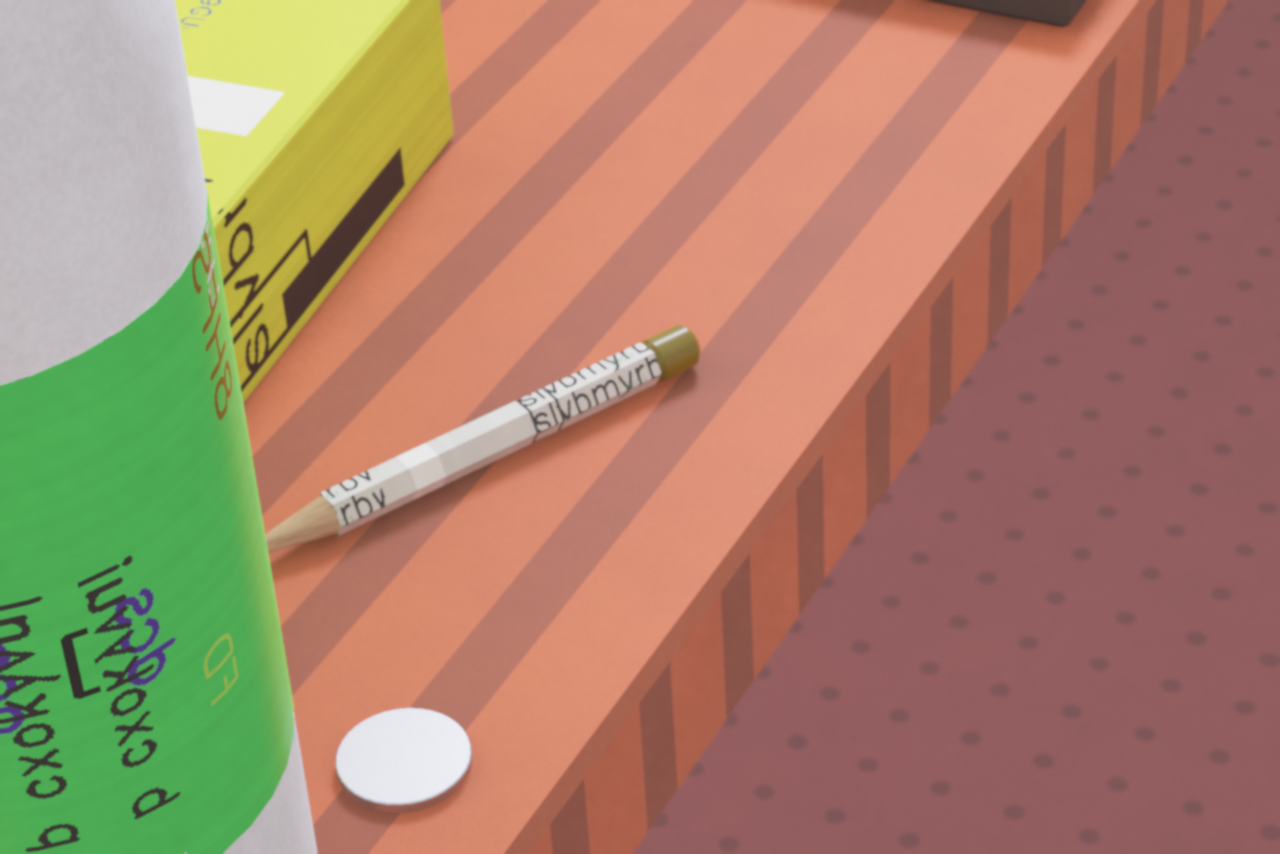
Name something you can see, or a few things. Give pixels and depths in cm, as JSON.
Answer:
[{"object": "pencil", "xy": [489, 438], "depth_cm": 45.5}]

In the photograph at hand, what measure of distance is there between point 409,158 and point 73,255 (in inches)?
9.23

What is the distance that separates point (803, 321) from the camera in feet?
1.590

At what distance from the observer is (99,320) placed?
29.1cm

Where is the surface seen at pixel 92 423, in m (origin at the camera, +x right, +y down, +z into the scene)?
(-0.055, 0.000, 0.296)

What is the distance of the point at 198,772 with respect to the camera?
33.1cm

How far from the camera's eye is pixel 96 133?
0.924 ft

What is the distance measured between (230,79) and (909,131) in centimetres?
12.4

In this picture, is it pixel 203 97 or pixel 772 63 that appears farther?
pixel 772 63

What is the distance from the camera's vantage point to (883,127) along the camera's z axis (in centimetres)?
53.0

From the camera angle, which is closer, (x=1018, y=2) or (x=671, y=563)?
(x=671, y=563)

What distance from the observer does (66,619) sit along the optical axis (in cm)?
30.7

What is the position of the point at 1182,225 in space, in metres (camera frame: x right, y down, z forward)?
(0.379, -0.141, 2.055)

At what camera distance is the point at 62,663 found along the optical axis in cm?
31.0

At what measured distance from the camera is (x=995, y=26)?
1.824ft

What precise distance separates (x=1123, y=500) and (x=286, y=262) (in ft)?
4.569

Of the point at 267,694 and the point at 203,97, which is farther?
the point at 203,97

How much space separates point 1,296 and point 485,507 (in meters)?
0.174
